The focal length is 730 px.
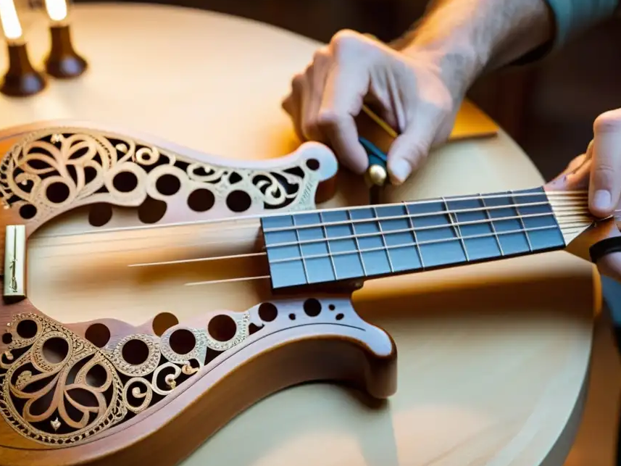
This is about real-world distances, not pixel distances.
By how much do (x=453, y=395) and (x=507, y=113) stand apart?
131 centimetres

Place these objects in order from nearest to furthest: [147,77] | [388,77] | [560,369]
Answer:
[560,369] < [388,77] < [147,77]

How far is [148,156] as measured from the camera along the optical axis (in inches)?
29.1

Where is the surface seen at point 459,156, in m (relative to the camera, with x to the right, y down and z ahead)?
(0.18, -0.09, 0.89)

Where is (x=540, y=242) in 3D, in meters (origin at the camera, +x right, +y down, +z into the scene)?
(0.23, 0.01, 0.71)

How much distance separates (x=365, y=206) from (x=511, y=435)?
0.26 metres

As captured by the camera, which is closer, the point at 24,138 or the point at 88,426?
the point at 88,426

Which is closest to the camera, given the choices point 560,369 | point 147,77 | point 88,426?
point 88,426

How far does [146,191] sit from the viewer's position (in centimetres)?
71

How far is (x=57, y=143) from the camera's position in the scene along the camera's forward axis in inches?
29.0

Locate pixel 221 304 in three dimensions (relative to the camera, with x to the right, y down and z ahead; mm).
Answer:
(-83, 66, 676)

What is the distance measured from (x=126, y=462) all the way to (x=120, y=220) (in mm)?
242

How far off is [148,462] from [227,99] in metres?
0.51

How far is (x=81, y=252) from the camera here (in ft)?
2.29

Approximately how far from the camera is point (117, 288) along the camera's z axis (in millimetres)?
683

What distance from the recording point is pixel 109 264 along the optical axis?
69cm

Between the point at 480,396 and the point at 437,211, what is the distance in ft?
0.59

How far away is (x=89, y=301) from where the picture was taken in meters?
0.67

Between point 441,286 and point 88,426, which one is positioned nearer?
point 88,426

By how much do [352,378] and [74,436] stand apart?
248 millimetres

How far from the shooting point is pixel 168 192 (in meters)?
0.74

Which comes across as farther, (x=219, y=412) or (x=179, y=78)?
(x=179, y=78)

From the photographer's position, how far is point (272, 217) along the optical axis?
2.27 ft
